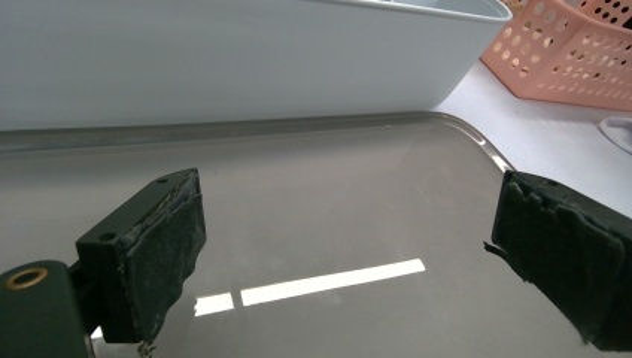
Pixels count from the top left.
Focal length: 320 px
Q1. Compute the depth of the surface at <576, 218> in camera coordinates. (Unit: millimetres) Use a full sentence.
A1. Along the camera's viewing axis, the surface at <576, 218> is 69mm out.

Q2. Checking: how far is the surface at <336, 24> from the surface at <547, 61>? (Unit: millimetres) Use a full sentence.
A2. Going straight from the surface at <336, 24> to the surface at <547, 61> covers 253mm.

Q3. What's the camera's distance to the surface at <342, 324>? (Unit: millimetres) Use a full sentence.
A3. By my estimate, the surface at <342, 324> is 129mm from the camera.

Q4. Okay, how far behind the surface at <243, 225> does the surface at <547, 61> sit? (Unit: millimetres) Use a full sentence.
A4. Relative to the camera, the surface at <547, 61> is deeper than the surface at <243, 225> by 151mm.

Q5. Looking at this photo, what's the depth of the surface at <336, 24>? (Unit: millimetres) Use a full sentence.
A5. From where the picture was taken, the surface at <336, 24> is about 150mm away.

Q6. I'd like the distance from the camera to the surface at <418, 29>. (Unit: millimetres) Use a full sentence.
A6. The depth of the surface at <418, 29> is 172mm.

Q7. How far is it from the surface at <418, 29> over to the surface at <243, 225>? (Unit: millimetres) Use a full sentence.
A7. The Euclidean distance from the surface at <418, 29> to the surface at <243, 225> measures 136mm.

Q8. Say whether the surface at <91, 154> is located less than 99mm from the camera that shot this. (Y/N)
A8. N

